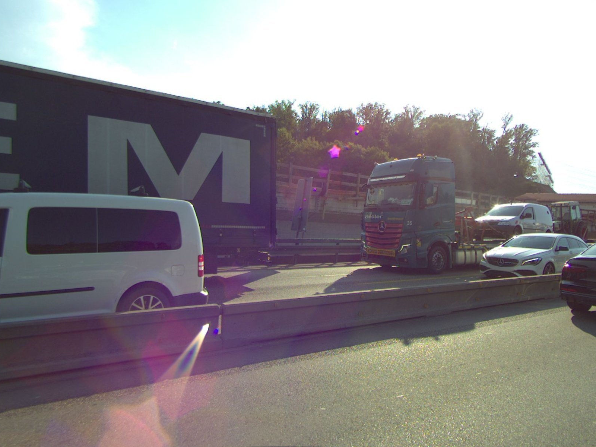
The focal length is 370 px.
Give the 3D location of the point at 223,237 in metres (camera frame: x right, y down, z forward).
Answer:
(-1.14, 0.21, 5.54)

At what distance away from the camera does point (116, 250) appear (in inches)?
176

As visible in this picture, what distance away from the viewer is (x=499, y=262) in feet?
37.0

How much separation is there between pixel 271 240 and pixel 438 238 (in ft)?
22.2

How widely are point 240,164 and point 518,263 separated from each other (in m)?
8.42

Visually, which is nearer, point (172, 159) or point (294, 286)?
point (172, 159)

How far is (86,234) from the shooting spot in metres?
4.37

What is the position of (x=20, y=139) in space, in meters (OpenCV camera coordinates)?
(-4.93, -1.43, 6.33)

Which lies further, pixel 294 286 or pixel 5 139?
pixel 294 286

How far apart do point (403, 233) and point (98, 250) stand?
9448 mm

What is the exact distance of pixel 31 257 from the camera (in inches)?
157

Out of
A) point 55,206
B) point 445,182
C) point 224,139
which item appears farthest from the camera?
point 445,182

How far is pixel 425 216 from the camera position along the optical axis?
1202cm

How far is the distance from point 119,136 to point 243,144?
2725 millimetres

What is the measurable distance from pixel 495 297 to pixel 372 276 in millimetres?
3489

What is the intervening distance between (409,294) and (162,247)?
13.3ft

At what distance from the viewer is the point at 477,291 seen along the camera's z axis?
728 centimetres

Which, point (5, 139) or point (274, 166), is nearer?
point (5, 139)

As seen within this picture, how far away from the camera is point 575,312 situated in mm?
6852

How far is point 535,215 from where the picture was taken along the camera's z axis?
54.6ft

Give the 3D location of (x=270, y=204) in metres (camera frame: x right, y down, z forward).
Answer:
(-0.67, -0.45, 9.11)

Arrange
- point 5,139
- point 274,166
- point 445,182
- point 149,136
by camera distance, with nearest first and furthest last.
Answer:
point 5,139 < point 149,136 < point 274,166 < point 445,182

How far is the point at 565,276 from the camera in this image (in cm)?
603
